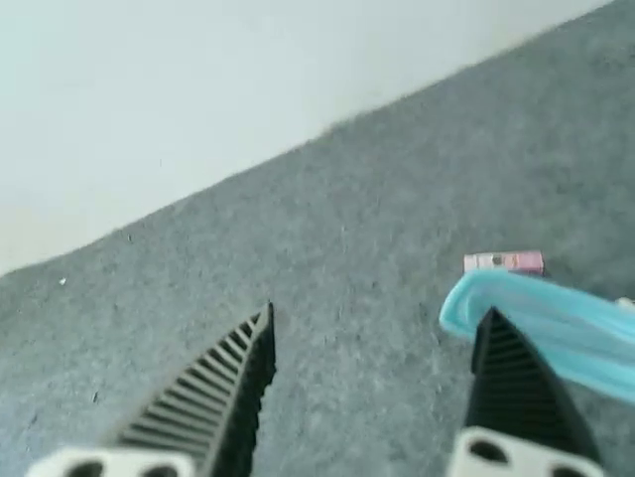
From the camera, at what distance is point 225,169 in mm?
579

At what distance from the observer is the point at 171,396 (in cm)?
8.9

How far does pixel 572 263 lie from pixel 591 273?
14mm

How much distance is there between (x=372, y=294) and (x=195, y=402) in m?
0.31

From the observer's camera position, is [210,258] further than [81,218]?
No

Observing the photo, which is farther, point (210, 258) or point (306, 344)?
point (210, 258)

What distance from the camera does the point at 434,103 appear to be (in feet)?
1.53

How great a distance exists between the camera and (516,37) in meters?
0.48

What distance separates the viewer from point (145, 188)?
58.4 cm

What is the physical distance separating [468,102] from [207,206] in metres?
0.30

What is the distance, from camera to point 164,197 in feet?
1.96

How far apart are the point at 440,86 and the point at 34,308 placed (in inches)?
20.49

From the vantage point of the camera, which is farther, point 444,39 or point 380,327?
point 444,39

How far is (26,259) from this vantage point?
633 millimetres

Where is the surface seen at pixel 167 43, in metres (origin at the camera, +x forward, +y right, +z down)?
(0.448, -0.149, -0.199)

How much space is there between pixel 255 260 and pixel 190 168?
195mm

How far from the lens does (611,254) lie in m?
0.34

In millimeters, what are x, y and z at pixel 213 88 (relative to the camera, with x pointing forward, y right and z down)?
(496, -113, -170)

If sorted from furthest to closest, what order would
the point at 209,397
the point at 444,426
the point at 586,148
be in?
1. the point at 586,148
2. the point at 444,426
3. the point at 209,397

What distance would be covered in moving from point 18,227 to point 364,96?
1.569 feet

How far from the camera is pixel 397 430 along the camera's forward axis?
33.2 cm

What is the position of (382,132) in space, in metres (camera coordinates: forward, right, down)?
(0.472, 0.070, -0.116)

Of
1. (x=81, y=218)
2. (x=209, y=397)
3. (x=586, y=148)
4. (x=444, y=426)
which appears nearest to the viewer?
(x=209, y=397)
